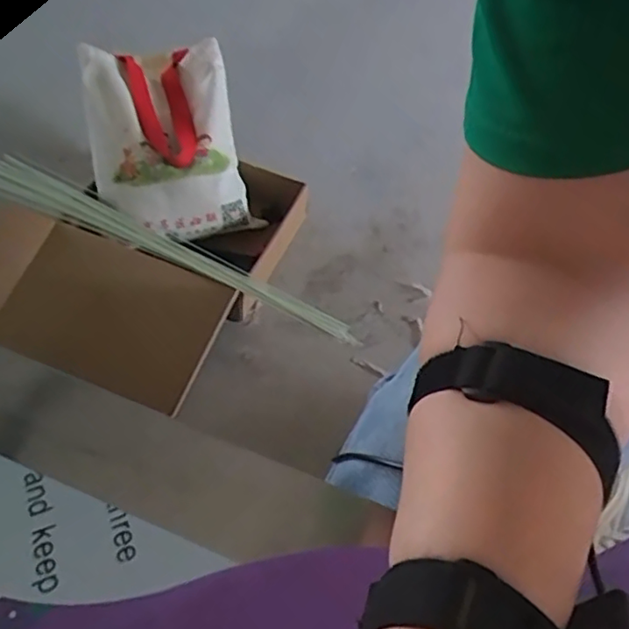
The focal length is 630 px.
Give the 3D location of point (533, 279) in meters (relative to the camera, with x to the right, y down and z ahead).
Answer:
(0.095, -0.015, 0.274)

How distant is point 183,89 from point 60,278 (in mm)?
421

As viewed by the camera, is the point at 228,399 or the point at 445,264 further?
the point at 228,399

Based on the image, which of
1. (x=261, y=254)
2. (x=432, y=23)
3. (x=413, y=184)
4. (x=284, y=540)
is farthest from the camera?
(x=432, y=23)

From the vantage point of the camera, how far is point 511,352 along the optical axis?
25.6 cm

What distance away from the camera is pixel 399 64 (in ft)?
4.905

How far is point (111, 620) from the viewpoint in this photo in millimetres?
292

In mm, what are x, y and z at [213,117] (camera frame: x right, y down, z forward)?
(-162, -314, 1009)

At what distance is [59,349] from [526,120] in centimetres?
78.5

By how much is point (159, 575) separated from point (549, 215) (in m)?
0.247

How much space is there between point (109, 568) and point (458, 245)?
0.230 metres

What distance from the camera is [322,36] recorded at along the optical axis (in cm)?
139.6

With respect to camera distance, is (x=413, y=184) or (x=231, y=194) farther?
(x=413, y=184)

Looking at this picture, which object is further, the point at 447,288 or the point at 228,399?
the point at 228,399

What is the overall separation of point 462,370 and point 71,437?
21.0cm

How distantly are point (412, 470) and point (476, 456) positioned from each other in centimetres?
3.4

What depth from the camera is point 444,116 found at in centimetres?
136.7

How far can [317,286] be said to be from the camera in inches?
40.41

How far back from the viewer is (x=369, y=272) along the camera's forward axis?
3.476 ft

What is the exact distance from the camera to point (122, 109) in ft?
3.483

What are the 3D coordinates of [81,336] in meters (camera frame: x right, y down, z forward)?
(-0.336, 0.032, 0.908)

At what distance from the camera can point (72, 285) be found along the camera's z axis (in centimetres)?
85.1

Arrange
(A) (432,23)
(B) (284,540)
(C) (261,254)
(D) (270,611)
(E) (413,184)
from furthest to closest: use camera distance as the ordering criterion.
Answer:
(A) (432,23), (E) (413,184), (C) (261,254), (B) (284,540), (D) (270,611)
